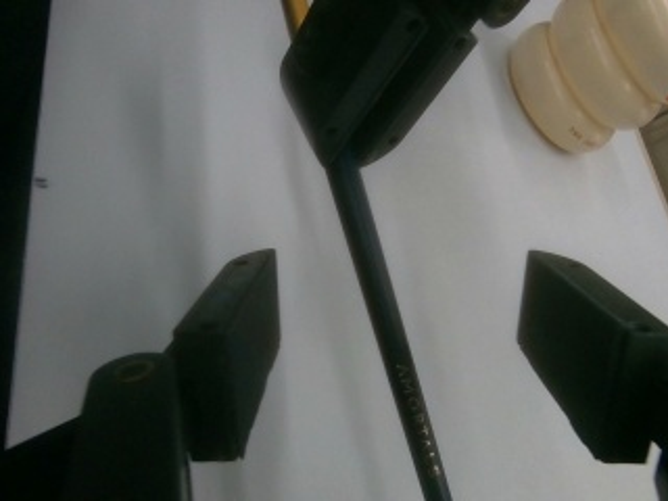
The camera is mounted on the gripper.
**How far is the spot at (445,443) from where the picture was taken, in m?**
Roughly 0.187 m.

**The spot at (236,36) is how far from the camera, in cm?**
Roughly 18.0 cm.

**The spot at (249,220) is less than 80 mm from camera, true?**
No.

